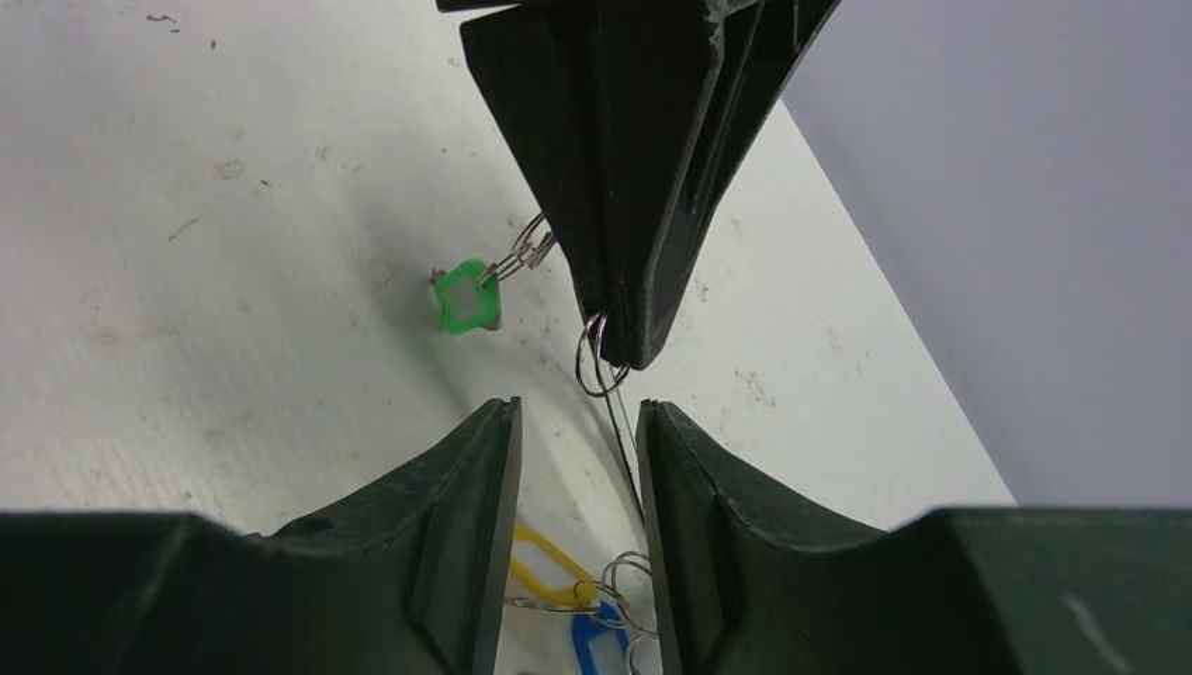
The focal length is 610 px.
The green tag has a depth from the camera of twenty-two centimetres.
